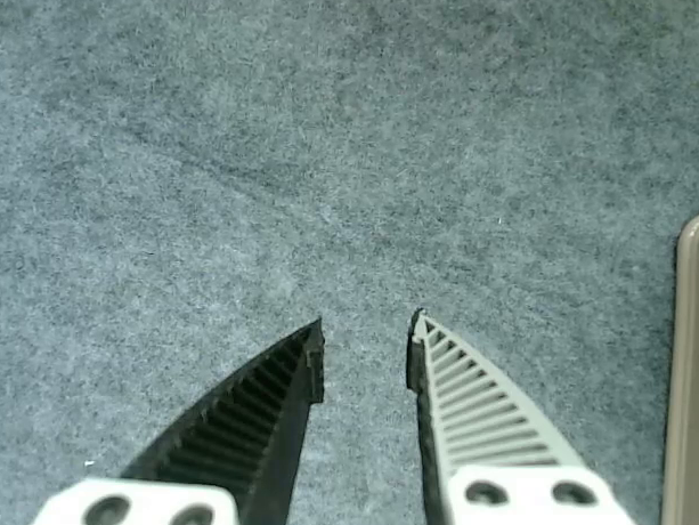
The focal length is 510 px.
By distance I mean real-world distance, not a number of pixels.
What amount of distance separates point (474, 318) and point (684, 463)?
0.095 m

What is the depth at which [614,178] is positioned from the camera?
21.0cm

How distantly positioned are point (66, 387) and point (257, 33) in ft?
0.517

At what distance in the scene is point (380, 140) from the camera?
0.209 m

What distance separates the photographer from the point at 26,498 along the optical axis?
19.1cm

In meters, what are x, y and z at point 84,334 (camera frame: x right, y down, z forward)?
(-0.101, 0.028, 0.198)

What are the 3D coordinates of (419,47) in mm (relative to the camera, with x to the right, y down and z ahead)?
(29, -89, 213)

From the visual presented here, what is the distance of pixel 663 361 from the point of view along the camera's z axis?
0.203 m

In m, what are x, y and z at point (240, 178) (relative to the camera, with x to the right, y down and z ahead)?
(-0.044, -0.034, 0.206)

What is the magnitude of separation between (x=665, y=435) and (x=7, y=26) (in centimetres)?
31.0

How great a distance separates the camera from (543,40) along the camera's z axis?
215 millimetres

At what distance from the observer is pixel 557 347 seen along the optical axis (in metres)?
0.202

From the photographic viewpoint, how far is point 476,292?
0.668 ft

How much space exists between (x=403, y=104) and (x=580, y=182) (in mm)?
79

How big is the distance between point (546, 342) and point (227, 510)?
0.526 ft

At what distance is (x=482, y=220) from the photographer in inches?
8.13

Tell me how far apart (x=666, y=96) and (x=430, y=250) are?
0.391ft

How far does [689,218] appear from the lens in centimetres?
20.9
